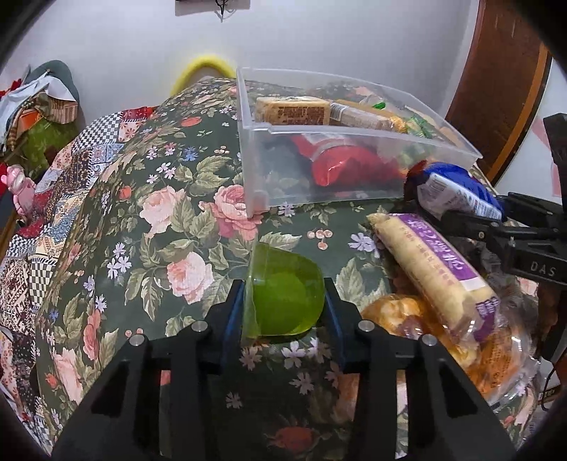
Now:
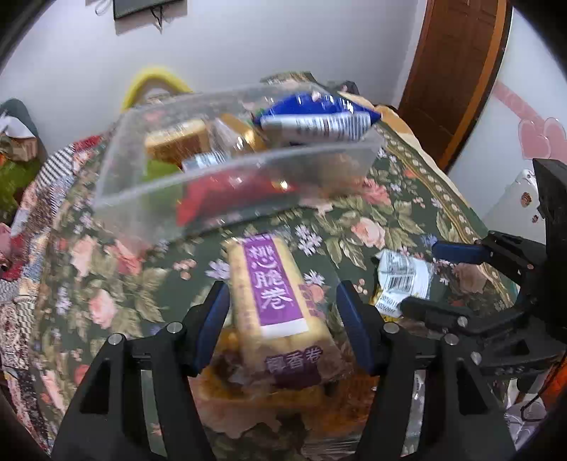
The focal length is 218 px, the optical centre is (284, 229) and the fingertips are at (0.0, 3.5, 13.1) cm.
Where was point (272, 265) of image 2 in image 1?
[434, 236]
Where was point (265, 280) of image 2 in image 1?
[437, 247]
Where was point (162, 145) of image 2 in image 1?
[287, 106]
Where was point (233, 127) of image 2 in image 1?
[365, 110]
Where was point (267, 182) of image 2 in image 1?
[397, 166]
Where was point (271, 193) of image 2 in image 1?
[398, 177]
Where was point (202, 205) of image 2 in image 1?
[343, 170]
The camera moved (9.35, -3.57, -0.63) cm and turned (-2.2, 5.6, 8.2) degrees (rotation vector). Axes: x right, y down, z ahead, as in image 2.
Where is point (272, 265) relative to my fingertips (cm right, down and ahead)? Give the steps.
In image 1: (434, 236)
Lens distortion: too large to triangulate
Depth ≈ 13.4 cm
Right of the camera = (x - centre x) · depth / focal length = (272 - 284) · 13.4 / 218 = -0.7 cm
Down from the camera = (y - centre y) · depth / focal length = (265 - 229) · 13.4 / 218 = 2.2 cm
Offset = (right, down, depth) - fingertips = (-0.7, 2.2, 13.4) - (0.0, 3.5, 13.1) = (-0.7, -1.3, 0.3) cm
Between the fingers? maybe
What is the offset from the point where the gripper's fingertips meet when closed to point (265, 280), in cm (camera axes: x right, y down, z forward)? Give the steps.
In image 1: (437, 247)
Lens distortion: too large to triangulate
Depth ≈ 12.3 cm
Right of the camera = (x - centre x) · depth / focal length = (265 - 284) · 12.3 / 218 = -1.1 cm
Down from the camera = (y - centre y) · depth / focal length = (280 - 229) · 12.3 / 218 = 2.9 cm
Offset = (right, down, depth) - fingertips = (-1.1, 2.9, 12.3) - (0.0, 3.5, 13.1) = (-1.1, -0.6, -0.8) cm
Between the fingers? yes
